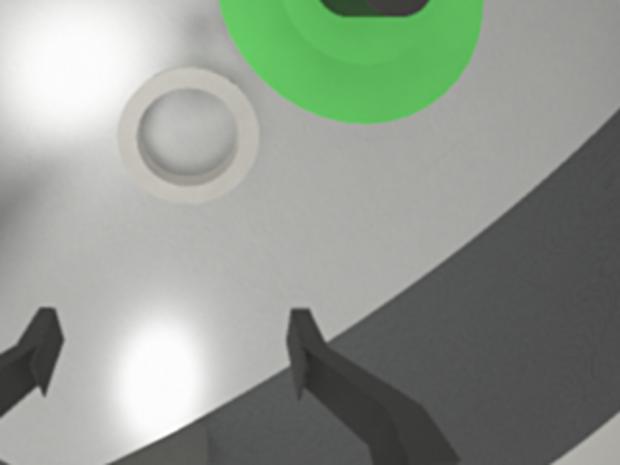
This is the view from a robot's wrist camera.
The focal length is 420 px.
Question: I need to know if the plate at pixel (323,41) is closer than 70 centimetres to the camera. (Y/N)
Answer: Y.

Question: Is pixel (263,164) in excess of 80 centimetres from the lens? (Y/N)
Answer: N.

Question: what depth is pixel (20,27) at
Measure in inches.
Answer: Roughly 9.2 inches.

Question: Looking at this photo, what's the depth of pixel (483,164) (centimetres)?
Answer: Roughly 38.9 centimetres.

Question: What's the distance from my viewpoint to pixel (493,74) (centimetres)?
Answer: Roughly 34.8 centimetres.

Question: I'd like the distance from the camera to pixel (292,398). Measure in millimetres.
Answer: Roughly 1827 millimetres.

